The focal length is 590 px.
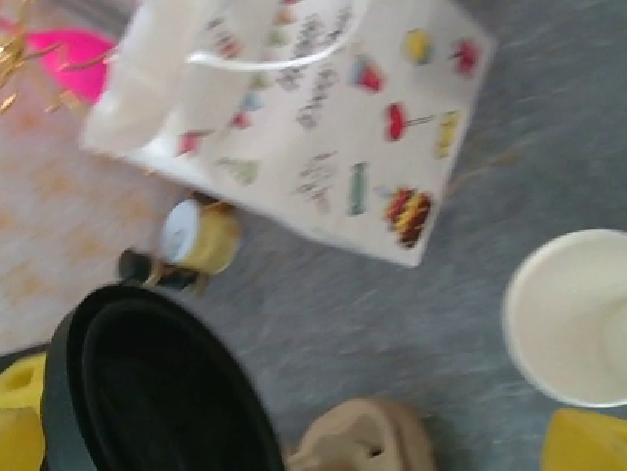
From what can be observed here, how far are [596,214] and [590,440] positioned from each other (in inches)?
14.67

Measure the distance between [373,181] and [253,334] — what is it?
26.3 cm

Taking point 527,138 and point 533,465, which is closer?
point 533,465

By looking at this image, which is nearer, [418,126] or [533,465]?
[533,465]

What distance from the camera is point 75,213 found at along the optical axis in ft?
2.66

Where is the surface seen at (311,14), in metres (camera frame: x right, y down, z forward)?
(-0.002, -0.146, 0.380)

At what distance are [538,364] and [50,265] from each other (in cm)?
66.9

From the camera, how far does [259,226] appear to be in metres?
0.68

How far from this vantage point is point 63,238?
2.612 ft

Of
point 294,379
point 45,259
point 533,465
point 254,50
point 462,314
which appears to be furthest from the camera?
point 45,259

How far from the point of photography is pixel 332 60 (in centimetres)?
39.9

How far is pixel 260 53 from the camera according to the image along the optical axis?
360 millimetres

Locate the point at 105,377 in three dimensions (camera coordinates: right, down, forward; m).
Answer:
(-0.056, 0.038, 0.156)

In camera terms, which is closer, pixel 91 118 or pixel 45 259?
pixel 91 118

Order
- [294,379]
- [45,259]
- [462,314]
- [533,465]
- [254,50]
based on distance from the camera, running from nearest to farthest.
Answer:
1. [254,50]
2. [533,465]
3. [462,314]
4. [294,379]
5. [45,259]

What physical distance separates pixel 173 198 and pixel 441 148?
540 millimetres

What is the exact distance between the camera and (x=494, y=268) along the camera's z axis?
0.46m

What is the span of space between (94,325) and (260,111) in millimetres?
244

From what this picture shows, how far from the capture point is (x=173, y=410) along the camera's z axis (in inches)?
7.08

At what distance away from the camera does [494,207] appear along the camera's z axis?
1.553 feet

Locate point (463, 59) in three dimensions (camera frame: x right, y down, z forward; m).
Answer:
(0.126, -0.149, 0.491)

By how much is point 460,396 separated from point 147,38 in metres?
0.35

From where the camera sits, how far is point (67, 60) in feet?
2.20
